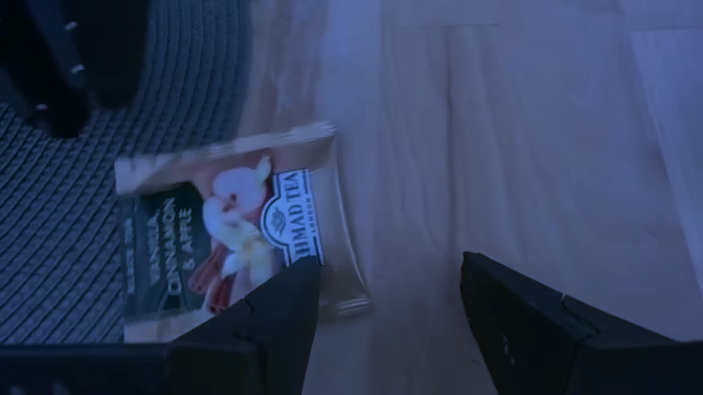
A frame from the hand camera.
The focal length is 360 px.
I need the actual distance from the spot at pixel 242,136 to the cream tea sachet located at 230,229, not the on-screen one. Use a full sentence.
Measured in 3D, the distance from the spot at pixel 242,136 to the cream tea sachet located at 230,229 is 3.7 centimeters.
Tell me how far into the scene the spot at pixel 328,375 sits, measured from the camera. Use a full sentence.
The spot at pixel 328,375 is at a depth of 10.6 centimeters.
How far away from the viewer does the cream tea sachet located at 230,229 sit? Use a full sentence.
Relative to the camera, the cream tea sachet located at 230,229 sits at a depth of 12.4 centimeters.
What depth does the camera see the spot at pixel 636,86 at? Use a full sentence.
Along the camera's viewing axis, the spot at pixel 636,86 is 12.5 centimeters out.
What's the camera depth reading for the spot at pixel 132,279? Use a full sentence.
From the lens, the spot at pixel 132,279 is about 12.2 centimeters away.
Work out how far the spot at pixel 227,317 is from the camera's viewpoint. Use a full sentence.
Looking through the camera, the spot at pixel 227,317 is about 6.6 centimeters away.
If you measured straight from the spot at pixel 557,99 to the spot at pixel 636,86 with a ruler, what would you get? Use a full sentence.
The spot at pixel 557,99 and the spot at pixel 636,86 sit about 2.8 centimeters from each other.
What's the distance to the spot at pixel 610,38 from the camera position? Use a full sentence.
As far as I can tell, the spot at pixel 610,38 is 13.3 centimeters from the camera.
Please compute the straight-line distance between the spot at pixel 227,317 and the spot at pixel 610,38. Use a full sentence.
The spot at pixel 227,317 and the spot at pixel 610,38 are 16.1 centimeters apart.
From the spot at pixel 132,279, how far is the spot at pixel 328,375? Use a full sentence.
The real-world distance between the spot at pixel 132,279 and the spot at pixel 328,375 is approximately 7.5 centimeters.
